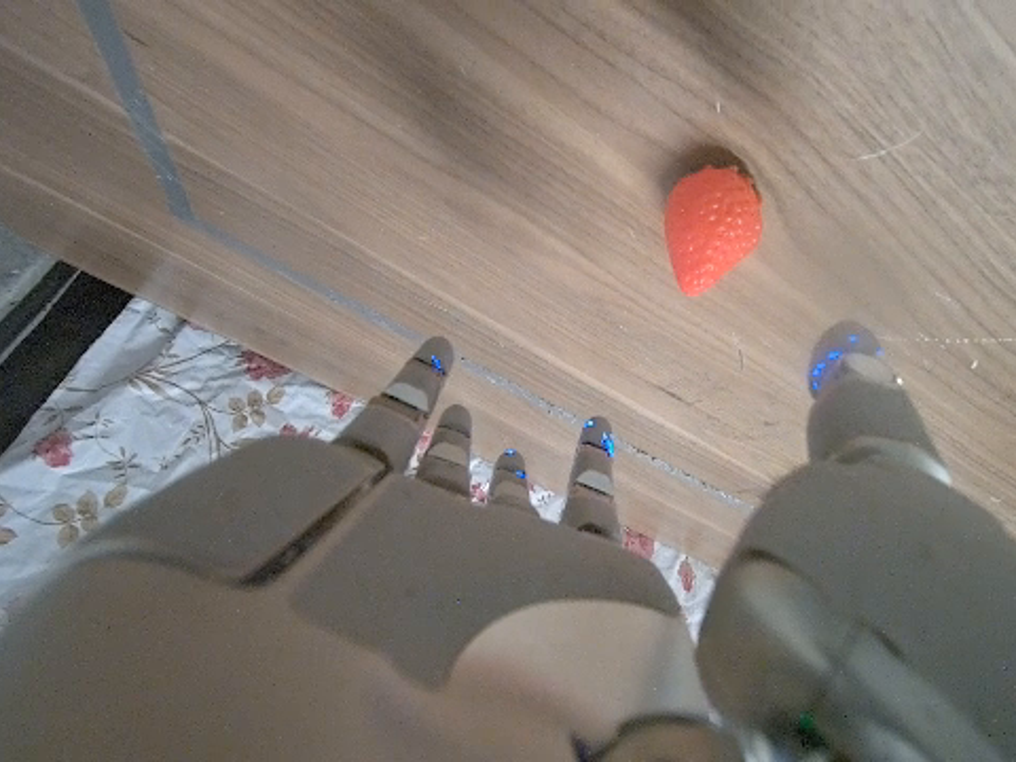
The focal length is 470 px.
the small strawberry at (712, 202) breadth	35 mm
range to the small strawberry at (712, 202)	179 mm
